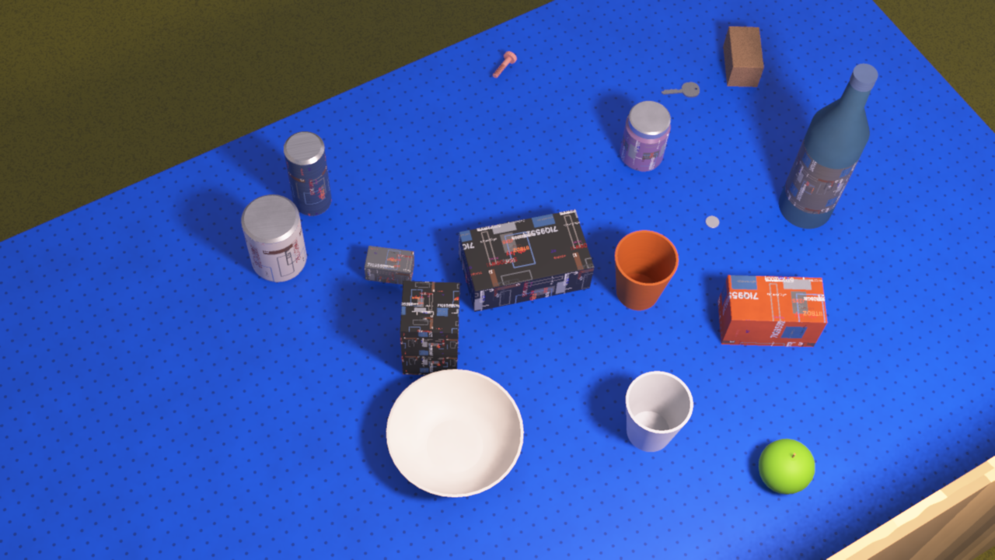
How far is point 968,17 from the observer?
9.482ft

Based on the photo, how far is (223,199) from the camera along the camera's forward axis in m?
1.814

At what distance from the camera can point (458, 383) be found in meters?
1.654

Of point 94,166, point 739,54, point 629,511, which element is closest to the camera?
point 629,511

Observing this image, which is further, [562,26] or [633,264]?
[562,26]

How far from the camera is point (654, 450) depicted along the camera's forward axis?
1.650m

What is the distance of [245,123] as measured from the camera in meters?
2.682

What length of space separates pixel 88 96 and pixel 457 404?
141.2cm

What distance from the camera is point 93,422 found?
1.647 m

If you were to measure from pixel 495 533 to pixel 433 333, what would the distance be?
0.257 meters

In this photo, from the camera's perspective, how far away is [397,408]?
1622 mm

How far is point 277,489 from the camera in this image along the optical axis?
5.292 feet

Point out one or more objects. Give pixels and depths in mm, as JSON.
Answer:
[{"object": "box", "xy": [743, 56], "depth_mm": 1910}]

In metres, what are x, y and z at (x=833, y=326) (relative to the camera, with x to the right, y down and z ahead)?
(0.452, 0.062, 1.752)

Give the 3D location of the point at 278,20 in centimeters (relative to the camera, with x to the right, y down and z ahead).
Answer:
(-47.2, -56.0, 281.6)

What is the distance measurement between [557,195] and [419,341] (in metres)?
0.351

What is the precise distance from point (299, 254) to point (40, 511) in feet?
1.484

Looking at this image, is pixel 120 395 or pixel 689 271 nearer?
pixel 120 395
